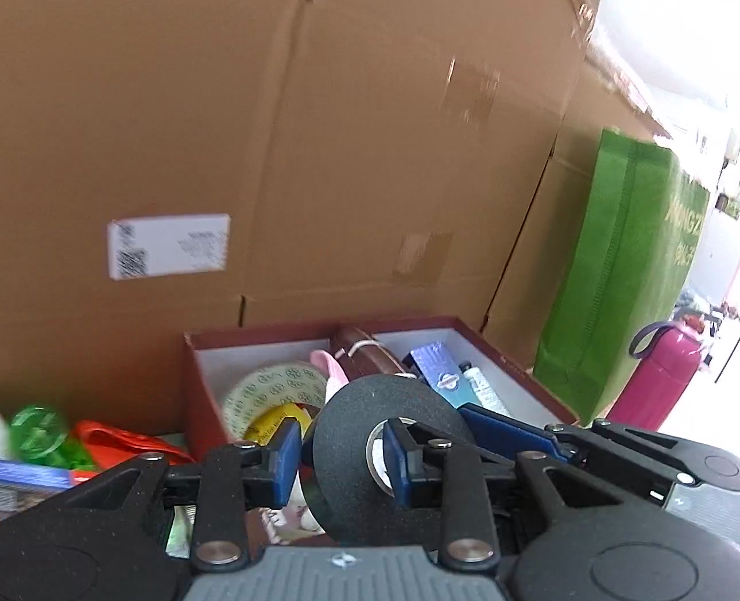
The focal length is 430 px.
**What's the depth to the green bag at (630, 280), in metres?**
0.430 m.

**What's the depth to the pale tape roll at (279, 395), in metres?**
0.335 m.

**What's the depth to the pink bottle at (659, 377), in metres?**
0.357 m.

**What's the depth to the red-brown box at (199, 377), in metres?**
0.256 m.

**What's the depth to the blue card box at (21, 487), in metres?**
0.158 m.

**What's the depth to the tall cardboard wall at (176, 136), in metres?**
0.217 m.

